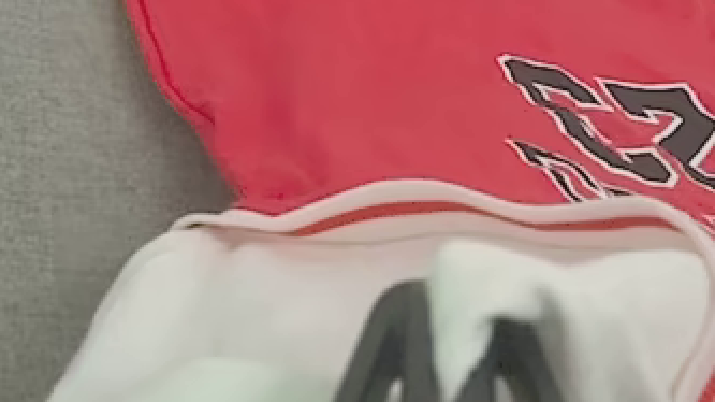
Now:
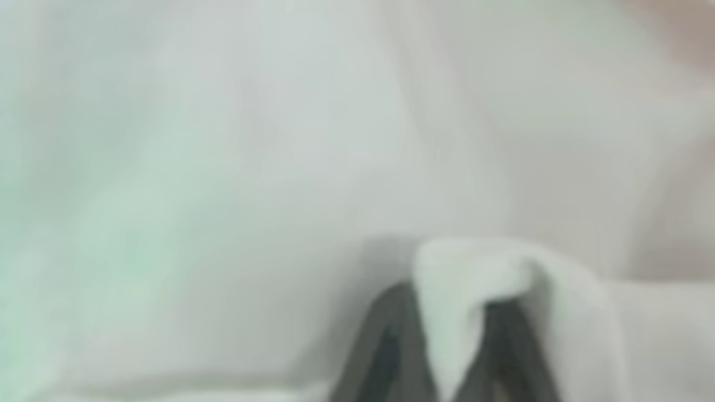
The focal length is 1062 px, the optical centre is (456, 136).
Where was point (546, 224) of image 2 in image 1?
out of view
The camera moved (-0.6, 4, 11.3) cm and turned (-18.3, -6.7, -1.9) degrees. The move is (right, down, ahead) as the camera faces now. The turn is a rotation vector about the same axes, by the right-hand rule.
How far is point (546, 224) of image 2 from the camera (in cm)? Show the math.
Same point in image 1: out of view, so can't triangulate
Depth ~ 11.0 cm
